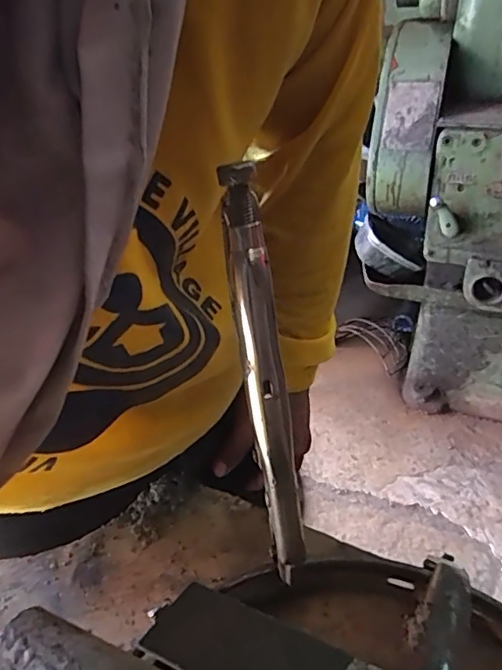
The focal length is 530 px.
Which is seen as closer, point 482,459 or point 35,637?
point 35,637

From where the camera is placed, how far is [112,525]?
289 millimetres

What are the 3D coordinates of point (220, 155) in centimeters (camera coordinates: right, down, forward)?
(-1.4, -8.2, 24.3)

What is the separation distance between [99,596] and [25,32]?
24.0 centimetres

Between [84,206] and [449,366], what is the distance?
1.452 m

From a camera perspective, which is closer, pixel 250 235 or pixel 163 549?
pixel 250 235

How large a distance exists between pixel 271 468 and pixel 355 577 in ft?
0.271

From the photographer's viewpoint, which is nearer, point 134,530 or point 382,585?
point 382,585

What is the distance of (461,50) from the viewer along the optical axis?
1.080 meters

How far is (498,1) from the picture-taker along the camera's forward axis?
1.020m

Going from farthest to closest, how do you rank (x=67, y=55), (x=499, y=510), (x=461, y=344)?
1. (x=461, y=344)
2. (x=499, y=510)
3. (x=67, y=55)

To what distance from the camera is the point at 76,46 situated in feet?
0.482

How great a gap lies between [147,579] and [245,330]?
0.148 metres

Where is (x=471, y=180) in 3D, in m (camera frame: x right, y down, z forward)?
(0.451, -0.316, 1.092)

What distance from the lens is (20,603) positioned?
0.859 feet

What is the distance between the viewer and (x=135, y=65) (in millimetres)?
157

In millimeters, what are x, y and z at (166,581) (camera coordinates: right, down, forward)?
(-42, 122, 265)

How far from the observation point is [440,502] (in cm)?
126.2

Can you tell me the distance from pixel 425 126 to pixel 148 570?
1.072 m

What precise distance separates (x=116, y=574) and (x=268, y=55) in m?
0.255

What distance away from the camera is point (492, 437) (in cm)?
141.2

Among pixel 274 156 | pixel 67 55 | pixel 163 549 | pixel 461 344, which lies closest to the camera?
pixel 67 55

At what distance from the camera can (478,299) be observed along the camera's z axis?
120.9cm
